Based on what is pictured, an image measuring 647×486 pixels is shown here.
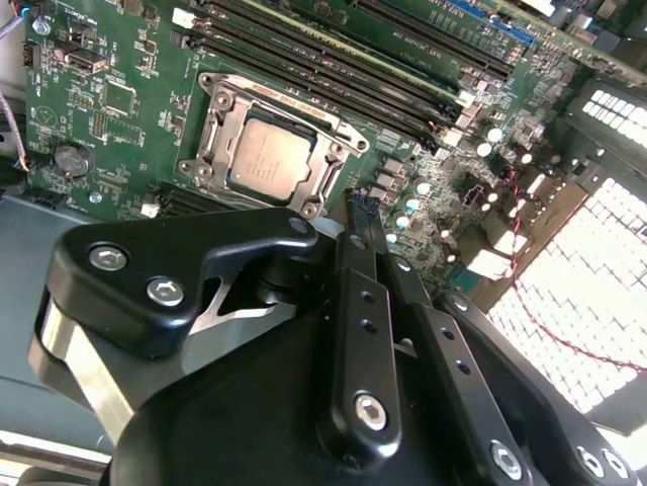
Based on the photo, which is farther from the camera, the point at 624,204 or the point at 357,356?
the point at 624,204

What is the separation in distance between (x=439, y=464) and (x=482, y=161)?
0.208 meters

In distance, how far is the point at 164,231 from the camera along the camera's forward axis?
3.45 inches

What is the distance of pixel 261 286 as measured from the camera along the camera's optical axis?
108 mm

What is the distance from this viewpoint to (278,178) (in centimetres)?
24.5

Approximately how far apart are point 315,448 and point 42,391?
168 millimetres

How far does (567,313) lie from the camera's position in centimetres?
19.5

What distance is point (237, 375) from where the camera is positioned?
2.68 inches

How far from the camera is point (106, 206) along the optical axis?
10.60 inches

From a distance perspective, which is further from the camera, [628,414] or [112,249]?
[628,414]

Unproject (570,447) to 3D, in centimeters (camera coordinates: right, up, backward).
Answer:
(4.9, -4.1, -7.8)

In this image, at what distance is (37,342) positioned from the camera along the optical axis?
0.081 m

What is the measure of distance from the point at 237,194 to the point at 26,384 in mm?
143

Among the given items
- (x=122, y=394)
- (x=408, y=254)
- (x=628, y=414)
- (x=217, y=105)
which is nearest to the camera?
(x=122, y=394)

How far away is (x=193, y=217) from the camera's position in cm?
9.7

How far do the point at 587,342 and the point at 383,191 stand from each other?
0.431 ft

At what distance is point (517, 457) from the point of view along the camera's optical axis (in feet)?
0.217

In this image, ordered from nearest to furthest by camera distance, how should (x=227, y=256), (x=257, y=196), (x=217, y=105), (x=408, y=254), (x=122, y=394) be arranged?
(x=122, y=394) < (x=227, y=256) < (x=217, y=105) < (x=257, y=196) < (x=408, y=254)

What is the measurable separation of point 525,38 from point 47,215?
0.991 ft

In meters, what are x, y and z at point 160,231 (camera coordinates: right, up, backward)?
(-0.035, 0.002, -0.087)

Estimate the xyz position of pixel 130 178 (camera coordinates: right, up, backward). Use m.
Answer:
(-0.124, 0.040, -0.257)

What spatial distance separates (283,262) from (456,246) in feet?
0.639

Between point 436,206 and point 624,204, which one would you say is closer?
point 624,204
